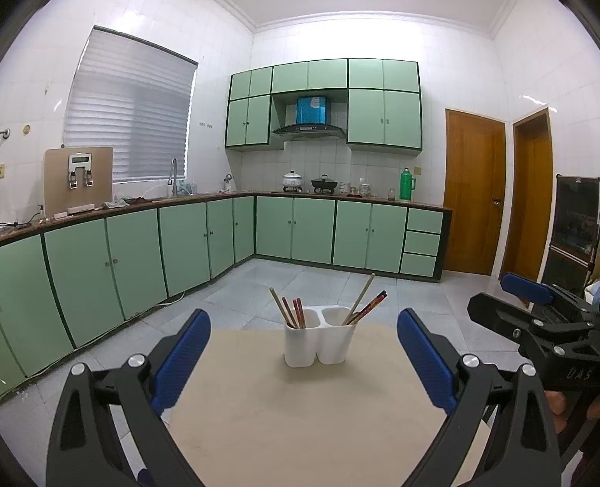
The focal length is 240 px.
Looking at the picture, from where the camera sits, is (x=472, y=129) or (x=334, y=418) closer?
(x=334, y=418)

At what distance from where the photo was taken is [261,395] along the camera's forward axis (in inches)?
15.23

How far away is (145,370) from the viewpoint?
0.220ft

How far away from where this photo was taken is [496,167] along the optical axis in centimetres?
208.7

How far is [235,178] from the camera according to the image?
308.7 cm

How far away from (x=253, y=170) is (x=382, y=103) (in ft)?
6.255

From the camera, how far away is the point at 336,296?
192.3cm

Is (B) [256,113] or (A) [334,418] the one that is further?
(B) [256,113]

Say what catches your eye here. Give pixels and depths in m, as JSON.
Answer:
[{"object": "beige table", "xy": [302, 420], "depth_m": 0.332}]

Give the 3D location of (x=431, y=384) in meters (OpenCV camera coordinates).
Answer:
(0.054, 0.059, 0.076)

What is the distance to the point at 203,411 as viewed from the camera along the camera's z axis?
0.327 m

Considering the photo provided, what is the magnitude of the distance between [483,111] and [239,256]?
344.9 centimetres

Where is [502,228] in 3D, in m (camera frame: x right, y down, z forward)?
(2.530, -0.208, 2.196)

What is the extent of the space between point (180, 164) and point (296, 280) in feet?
5.423

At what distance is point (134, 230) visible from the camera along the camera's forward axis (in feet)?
4.090

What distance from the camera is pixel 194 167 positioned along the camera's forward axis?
7.699 ft

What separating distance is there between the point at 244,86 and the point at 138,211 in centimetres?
217.8
